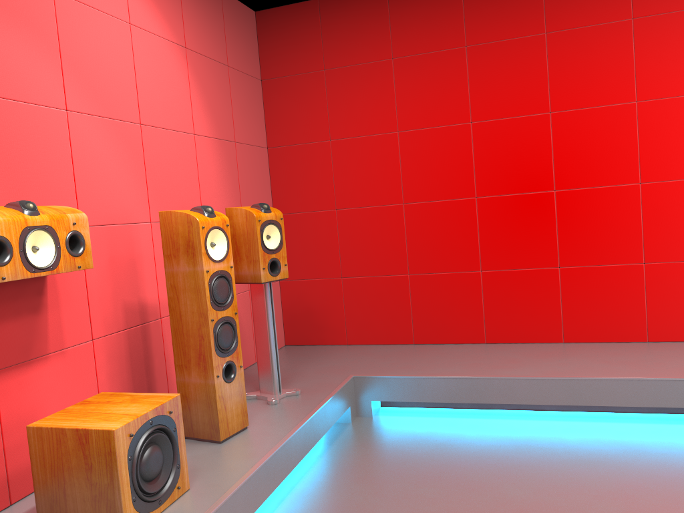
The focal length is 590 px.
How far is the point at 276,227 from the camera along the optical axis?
10.4 feet

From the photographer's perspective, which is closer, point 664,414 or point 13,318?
point 13,318

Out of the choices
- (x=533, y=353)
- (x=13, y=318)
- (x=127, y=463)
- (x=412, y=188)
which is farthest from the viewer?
(x=412, y=188)

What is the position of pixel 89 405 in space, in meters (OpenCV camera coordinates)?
(-0.90, 0.53, 2.11)

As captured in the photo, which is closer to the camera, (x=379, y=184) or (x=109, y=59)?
(x=109, y=59)

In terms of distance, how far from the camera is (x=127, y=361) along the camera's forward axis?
2.81 meters

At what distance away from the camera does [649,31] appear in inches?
141

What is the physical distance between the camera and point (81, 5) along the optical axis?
2.66m

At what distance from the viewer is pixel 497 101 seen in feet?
12.8

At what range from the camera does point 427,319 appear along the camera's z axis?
13.7 feet

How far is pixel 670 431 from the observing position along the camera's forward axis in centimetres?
296

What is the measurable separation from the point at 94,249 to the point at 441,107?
2444 mm

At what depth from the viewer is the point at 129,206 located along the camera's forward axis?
2.89 m

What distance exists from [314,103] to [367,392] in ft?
6.86

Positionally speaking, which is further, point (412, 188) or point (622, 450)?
point (412, 188)

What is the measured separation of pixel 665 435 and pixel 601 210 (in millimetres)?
1444

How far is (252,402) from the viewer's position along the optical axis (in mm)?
3171

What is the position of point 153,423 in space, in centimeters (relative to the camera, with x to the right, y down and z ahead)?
(-64, 56, 200)

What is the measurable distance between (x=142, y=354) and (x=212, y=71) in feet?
6.03

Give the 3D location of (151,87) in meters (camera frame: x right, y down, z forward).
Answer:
(-1.00, -0.89, 3.12)

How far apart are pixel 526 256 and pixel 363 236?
3.70 ft

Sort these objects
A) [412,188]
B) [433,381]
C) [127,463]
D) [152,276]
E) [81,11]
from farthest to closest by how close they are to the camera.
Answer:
[412,188]
[433,381]
[152,276]
[81,11]
[127,463]

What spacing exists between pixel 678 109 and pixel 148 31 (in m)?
3.09
